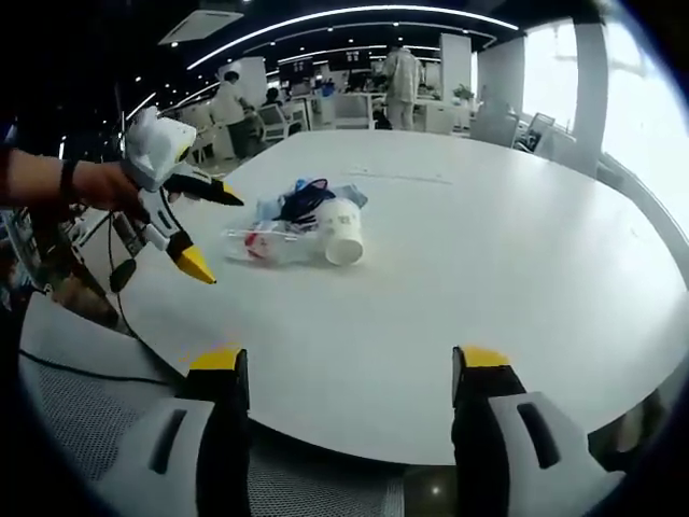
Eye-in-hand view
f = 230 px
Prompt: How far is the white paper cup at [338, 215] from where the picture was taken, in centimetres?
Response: Estimated at 32.2 centimetres.

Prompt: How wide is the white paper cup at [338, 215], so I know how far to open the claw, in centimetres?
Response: 6.0 centimetres or so.

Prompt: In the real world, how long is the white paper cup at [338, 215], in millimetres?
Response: Maybe 102 millimetres.

